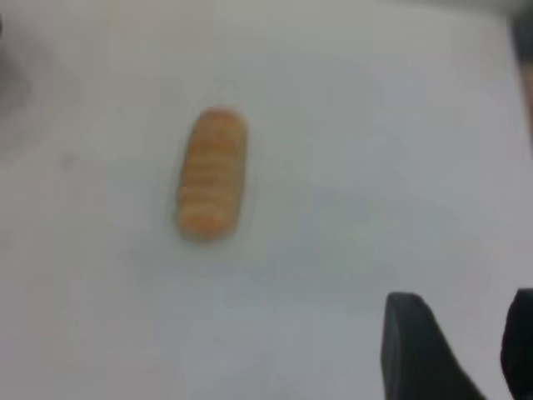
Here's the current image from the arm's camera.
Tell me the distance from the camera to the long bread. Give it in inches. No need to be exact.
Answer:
19 inches
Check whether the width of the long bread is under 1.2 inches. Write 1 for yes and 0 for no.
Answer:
0
